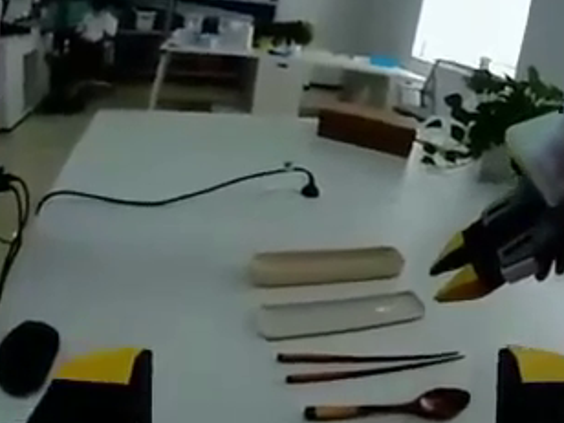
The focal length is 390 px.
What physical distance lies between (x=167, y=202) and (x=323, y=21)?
223.68 inches

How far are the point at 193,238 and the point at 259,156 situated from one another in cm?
40.4

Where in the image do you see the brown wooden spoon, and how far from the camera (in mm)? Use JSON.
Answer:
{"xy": [390, 409], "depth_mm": 360}

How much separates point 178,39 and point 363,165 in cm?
289.9

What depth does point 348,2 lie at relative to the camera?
5.420 metres

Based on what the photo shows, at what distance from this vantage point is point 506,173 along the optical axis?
101.7 cm

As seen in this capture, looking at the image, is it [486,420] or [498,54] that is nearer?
[486,420]

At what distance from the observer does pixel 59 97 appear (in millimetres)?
3808

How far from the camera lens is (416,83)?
3.328 meters

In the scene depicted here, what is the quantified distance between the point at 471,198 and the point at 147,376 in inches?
37.82

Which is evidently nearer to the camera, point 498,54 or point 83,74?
point 498,54

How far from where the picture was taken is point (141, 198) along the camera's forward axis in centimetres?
70.2

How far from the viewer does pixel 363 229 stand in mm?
704

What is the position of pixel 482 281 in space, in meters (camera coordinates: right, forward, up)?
(0.166, 0.291, -0.062)

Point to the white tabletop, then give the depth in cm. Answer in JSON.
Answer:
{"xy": [189, 282], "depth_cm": 51.9}

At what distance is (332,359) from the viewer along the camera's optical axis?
0.426 m

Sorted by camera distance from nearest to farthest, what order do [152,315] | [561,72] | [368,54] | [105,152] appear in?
[152,315], [105,152], [561,72], [368,54]

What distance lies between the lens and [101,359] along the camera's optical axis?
99 millimetres

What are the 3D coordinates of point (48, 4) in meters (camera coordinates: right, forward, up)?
(-2.720, 3.288, 2.165)
